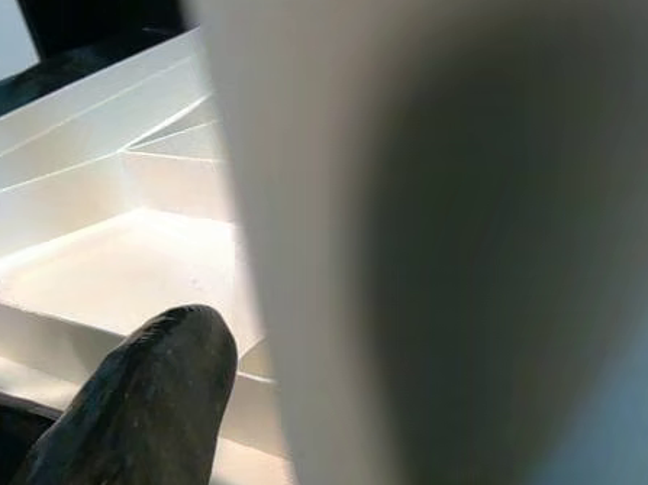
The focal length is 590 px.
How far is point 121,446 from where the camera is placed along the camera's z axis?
6.3 centimetres

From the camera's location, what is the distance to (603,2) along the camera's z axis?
0.07m

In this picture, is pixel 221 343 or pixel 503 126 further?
pixel 221 343

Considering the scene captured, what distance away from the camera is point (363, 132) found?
2.82 inches

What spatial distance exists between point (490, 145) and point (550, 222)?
1.2 centimetres

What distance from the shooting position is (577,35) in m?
0.07

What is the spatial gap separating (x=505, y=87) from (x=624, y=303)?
1.22 inches

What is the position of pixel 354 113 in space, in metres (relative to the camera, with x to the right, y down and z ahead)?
(0.004, -0.016, 0.072)

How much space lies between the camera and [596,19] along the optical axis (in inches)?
2.75

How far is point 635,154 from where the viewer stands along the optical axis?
78 millimetres

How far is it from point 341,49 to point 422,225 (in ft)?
0.08

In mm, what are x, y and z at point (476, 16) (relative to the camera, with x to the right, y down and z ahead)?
(17, -25, 66)

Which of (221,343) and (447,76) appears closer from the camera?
(447,76)

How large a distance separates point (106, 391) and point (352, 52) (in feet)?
0.16

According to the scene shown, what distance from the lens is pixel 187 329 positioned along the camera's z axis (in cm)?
9.0

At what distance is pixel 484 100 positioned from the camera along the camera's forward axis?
6.7 centimetres

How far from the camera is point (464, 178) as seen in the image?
0.07 meters

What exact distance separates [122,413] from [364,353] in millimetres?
32

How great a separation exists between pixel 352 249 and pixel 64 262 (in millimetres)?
313

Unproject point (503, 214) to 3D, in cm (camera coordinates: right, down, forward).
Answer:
(2.1, -0.3, 7.0)
